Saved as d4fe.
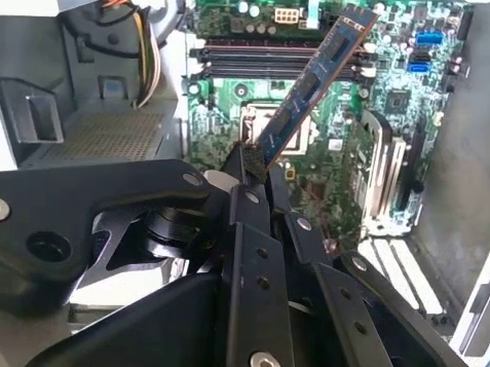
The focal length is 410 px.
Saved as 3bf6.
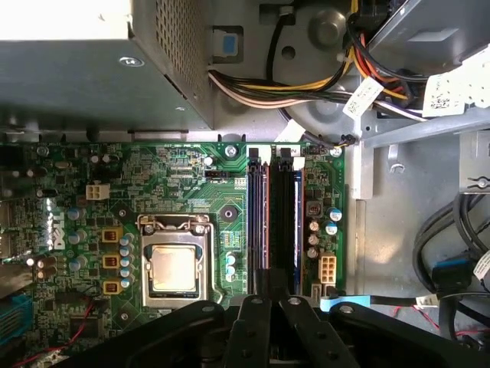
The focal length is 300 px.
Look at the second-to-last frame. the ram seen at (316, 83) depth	14.3 centimetres
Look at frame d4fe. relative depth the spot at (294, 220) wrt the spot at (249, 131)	-26.4 centimetres
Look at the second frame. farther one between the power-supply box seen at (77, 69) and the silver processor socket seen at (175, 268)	The silver processor socket
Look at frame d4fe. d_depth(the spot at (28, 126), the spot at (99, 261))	14.9 centimetres
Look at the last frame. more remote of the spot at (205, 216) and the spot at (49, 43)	The spot at (205, 216)
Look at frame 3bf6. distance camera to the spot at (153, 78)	9.6 centimetres
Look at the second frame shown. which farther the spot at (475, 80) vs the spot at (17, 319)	The spot at (17, 319)
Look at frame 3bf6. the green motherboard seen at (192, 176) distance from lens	21.1 centimetres
